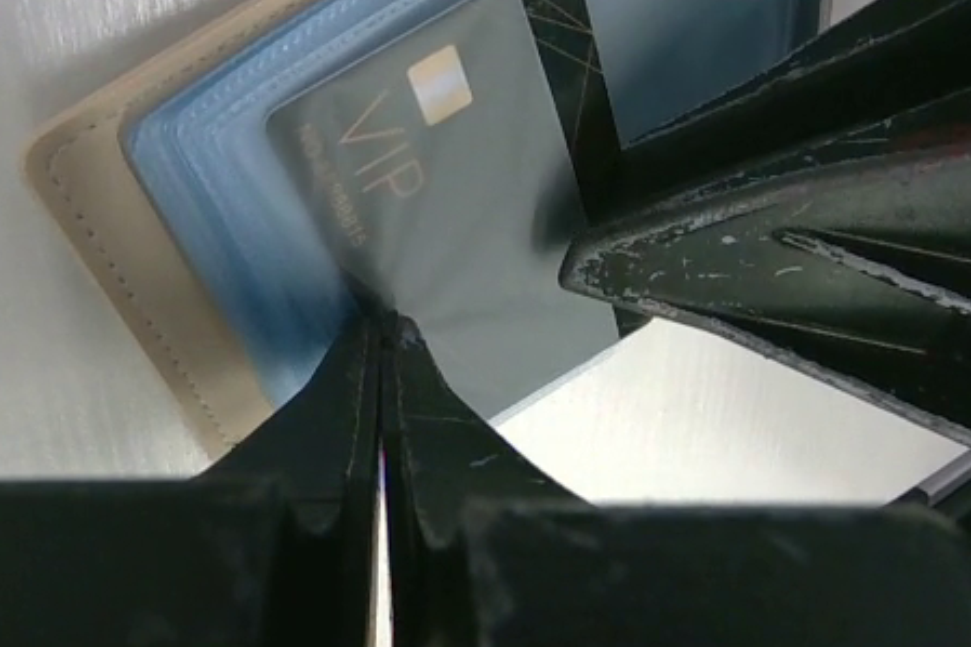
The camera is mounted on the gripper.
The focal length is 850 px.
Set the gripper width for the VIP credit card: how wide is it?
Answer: It's about 0.053 m across.
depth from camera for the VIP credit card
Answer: It's about 0.135 m away.
